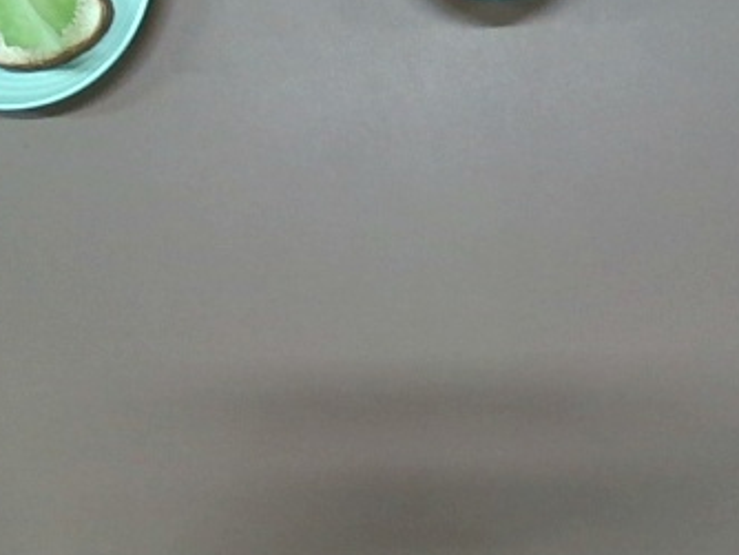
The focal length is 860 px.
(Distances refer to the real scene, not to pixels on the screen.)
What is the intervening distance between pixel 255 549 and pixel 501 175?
1.017ft

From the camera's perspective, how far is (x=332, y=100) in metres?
0.565

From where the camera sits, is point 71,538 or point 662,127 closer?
point 662,127

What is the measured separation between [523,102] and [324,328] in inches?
7.84

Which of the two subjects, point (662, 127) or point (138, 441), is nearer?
point (662, 127)

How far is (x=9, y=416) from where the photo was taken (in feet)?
2.015

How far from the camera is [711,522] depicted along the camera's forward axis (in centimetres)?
57.0

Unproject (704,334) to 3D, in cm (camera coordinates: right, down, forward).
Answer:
(22.4, 3.8, 55.6)

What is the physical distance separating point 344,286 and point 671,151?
0.763ft

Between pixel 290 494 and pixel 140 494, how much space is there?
0.106 meters

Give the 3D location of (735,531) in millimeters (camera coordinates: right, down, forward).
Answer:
(252, 175, 569)

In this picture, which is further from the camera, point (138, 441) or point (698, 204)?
point (138, 441)

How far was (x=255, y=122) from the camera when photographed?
57.2cm

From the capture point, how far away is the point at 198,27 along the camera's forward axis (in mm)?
569

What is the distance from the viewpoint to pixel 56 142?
588 millimetres

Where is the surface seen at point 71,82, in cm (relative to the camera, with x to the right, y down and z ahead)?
(-19.1, -12.6, 56.7)

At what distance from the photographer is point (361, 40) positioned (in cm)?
55.8

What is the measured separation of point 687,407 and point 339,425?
0.773 feet

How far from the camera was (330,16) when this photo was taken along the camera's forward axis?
559 mm

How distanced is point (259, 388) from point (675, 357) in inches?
11.09

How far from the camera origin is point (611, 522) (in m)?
0.577
